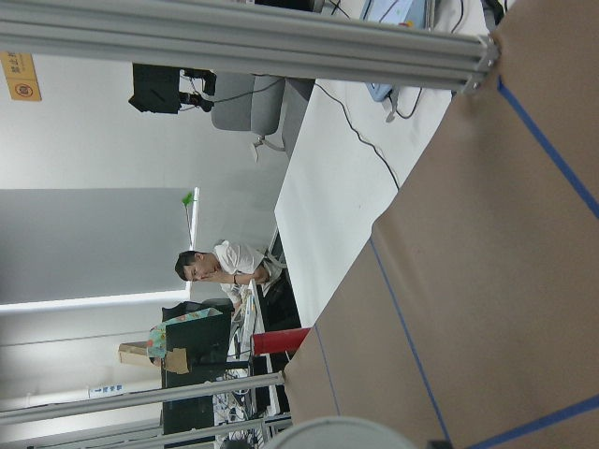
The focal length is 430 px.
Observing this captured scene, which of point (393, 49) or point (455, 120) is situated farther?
point (455, 120)

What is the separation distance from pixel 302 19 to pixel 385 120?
0.456 metres

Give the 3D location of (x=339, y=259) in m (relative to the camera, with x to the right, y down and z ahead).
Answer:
(0.097, 0.091, 1.065)

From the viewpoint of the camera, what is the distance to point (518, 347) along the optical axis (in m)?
0.512

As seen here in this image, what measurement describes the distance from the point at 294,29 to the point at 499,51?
9.84 inches

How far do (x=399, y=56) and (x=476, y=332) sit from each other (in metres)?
0.368

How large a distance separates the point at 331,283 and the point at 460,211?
1.842ft

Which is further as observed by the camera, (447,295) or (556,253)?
(447,295)

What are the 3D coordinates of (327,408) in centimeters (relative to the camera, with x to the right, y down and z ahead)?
(6.9, 47.0, 109.2)

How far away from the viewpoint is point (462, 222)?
586 millimetres

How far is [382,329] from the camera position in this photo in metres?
0.814

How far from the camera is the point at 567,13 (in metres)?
0.425

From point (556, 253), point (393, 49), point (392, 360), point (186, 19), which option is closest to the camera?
point (186, 19)

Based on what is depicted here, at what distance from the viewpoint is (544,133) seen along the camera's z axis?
1.508 ft

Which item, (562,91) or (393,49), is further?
(393,49)

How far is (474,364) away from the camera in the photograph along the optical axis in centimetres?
58.5

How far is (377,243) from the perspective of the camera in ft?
2.663

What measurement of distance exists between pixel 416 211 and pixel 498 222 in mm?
168

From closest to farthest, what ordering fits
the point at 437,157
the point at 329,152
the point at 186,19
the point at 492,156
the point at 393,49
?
1. the point at 186,19
2. the point at 393,49
3. the point at 492,156
4. the point at 437,157
5. the point at 329,152

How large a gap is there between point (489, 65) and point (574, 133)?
0.146 meters

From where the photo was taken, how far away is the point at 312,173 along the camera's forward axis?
3.968 feet

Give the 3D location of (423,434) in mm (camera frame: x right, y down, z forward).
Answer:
(203, 348, 708)

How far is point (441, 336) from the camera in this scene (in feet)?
2.127
